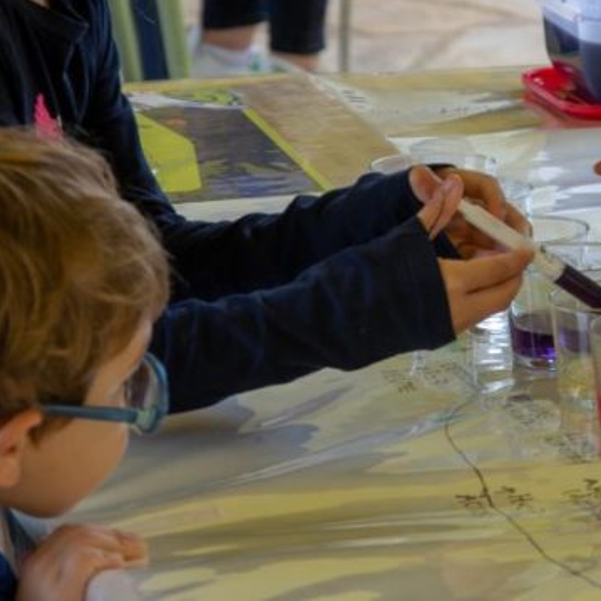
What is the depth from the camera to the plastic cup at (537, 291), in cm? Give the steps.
Edge pixels: (562, 216), (526, 368)
Real size across the view ≈ 8.7 cm
Apparent size = √((562 - 526)² + (368 - 216)²) = 156 px
Focal length ≈ 3210 px
Depth = focal length × real size / apparent size = 3210 × 8.7 / 156 = 179.0 cm
